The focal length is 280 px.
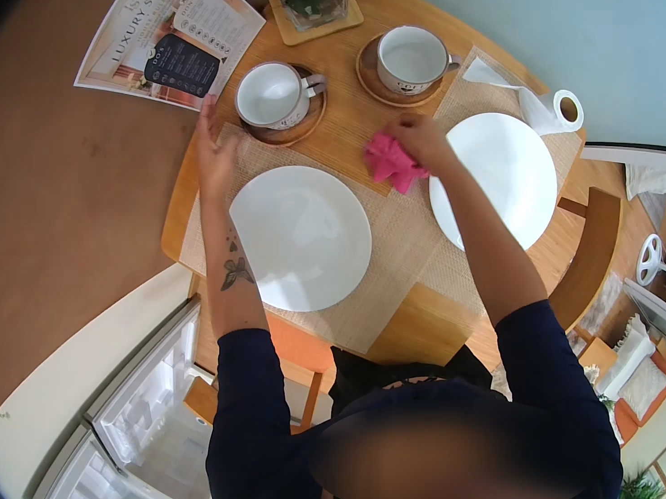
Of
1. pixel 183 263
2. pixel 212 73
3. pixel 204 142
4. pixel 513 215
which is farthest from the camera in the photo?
pixel 183 263

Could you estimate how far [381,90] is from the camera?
1.290 feet

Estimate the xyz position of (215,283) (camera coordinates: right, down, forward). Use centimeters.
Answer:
(-15.7, 4.4, 34.7)

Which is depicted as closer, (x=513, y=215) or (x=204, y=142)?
(x=204, y=142)

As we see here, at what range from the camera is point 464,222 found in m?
0.315

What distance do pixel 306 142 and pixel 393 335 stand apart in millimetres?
394

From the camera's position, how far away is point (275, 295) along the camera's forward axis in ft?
1.703

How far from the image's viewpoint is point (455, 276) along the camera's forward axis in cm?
48.5

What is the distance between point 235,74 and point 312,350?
880 millimetres

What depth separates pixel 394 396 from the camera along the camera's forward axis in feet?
0.878

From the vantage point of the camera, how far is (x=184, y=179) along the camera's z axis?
481 mm

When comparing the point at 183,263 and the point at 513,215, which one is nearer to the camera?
the point at 513,215

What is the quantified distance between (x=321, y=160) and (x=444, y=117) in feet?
0.724

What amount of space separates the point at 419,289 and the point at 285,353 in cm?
66.1

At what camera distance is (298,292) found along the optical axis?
51.3cm

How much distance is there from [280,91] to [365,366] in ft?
1.839

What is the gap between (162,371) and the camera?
1.078 m

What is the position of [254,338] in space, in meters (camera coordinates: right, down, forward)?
(-0.107, 0.119, 0.349)

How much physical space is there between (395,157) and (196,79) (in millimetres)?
345

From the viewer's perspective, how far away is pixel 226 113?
43.0 cm

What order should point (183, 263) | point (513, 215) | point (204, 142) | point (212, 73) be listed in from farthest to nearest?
point (183, 263), point (513, 215), point (212, 73), point (204, 142)

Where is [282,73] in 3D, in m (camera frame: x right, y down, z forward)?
(-0.089, -0.294, 0.392)
